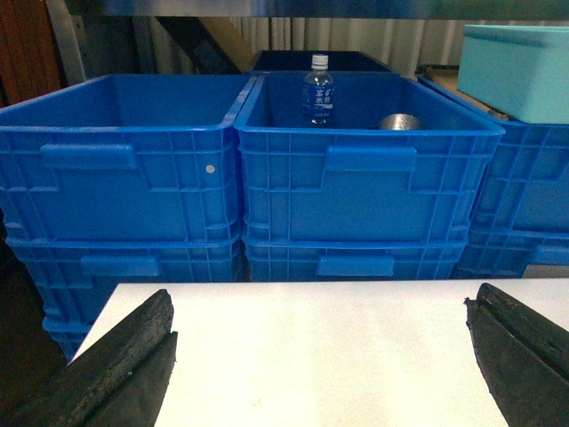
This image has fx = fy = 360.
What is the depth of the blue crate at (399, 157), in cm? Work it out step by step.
True size ≈ 29.5 cm
Edge pixels: (242, 156), (489, 158)
Size in pixels = √((489 − 242)² + (158 − 156)²) = 247 px
Distance from the camera = focal length × true size / size in pixels = 360 × 29.5 / 247 = 43.0 cm
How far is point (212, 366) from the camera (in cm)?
37.7
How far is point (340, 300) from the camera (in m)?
0.464
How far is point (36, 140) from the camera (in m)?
0.402
